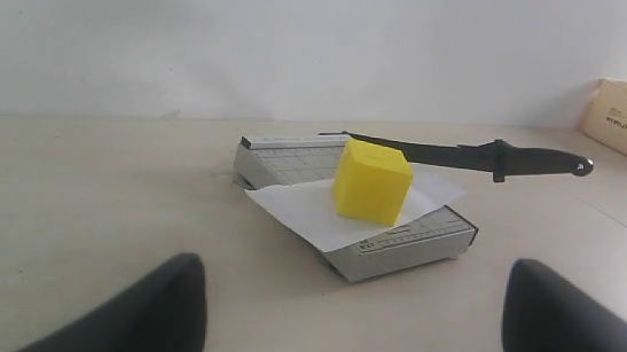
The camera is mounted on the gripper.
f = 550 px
Euclidean distance to the cube from fingertips (cm):
41.1
